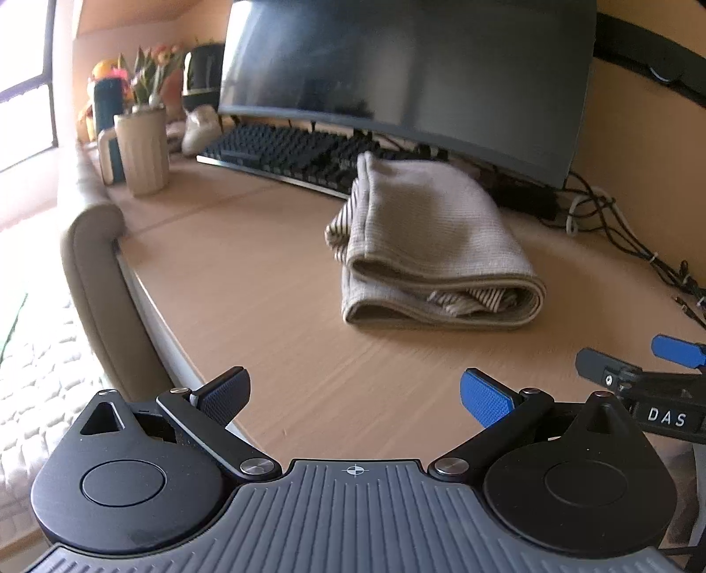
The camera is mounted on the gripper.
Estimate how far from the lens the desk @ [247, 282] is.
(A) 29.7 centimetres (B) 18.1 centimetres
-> (A)
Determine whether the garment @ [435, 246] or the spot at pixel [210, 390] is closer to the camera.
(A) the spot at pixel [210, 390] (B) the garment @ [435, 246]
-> (A)
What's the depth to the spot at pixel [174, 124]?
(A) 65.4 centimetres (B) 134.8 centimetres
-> (A)
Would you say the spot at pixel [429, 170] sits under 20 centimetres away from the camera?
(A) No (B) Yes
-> (A)
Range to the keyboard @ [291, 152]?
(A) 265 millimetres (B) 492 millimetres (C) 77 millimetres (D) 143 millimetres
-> (B)
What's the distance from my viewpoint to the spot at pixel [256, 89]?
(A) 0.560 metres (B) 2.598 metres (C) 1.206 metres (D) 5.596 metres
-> (A)
